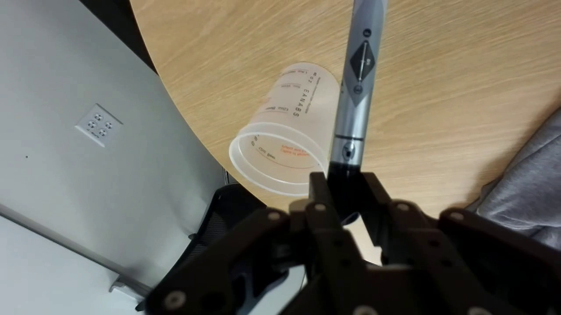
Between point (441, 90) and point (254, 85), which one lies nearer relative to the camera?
point (441, 90)

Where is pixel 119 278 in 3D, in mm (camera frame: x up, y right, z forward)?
(-447, -604, 1189)

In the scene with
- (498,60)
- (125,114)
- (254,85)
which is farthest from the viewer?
(125,114)

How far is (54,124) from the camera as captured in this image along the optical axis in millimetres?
1099

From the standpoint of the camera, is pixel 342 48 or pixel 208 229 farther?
pixel 208 229

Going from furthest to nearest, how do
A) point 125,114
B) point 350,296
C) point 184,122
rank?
point 184,122, point 125,114, point 350,296

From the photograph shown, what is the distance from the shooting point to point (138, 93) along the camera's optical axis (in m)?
1.34

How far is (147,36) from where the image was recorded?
36.4 cm

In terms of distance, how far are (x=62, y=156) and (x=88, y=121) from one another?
160 millimetres

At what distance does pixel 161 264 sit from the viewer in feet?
4.33

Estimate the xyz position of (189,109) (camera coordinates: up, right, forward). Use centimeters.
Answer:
(6.9, -13.2, 45.1)

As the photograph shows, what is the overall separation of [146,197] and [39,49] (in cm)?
63.5

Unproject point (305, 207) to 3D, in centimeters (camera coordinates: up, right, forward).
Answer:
(-2.0, 0.9, 12.9)

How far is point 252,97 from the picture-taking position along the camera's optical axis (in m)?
0.39

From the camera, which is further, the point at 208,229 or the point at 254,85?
the point at 208,229

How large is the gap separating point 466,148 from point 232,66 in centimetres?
27.5

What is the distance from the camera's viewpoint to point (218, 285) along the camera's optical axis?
0.09 metres

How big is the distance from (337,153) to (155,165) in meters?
1.32

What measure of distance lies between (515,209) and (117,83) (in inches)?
53.04

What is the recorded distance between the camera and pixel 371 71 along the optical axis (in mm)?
156

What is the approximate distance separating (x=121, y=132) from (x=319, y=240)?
1.34 meters

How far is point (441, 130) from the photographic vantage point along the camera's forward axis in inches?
13.60

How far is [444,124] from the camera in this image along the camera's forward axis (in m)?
0.34
